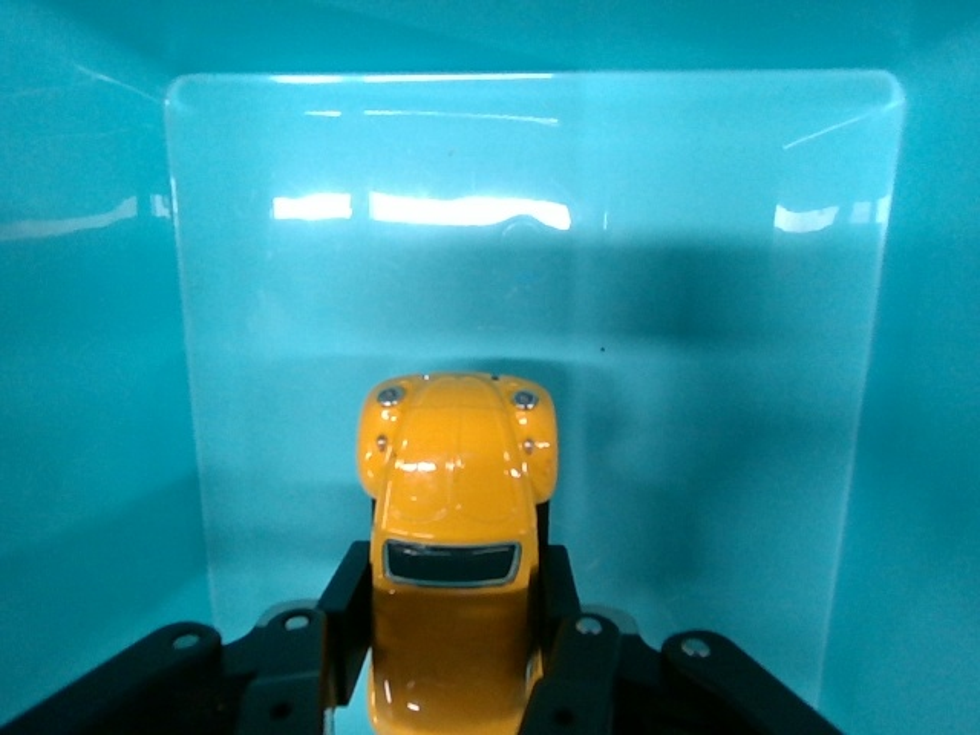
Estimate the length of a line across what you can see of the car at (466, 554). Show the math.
True span ≈ 3.9 cm
Endpoints: (371, 554), (541, 554)
Span in pixels = 541 - 371 = 170 px
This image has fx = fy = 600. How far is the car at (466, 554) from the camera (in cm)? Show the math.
Distance from the camera = focal length * true span / span in pixels = 600 * 3.9 / 170 = 13.8 cm
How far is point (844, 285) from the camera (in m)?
0.18
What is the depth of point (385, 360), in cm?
19.2
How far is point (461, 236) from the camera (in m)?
0.18
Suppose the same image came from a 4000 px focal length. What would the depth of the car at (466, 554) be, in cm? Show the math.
Distance from the camera = focal length * true span / span in pixels = 4000 * 3.9 / 170 = 91.8 cm
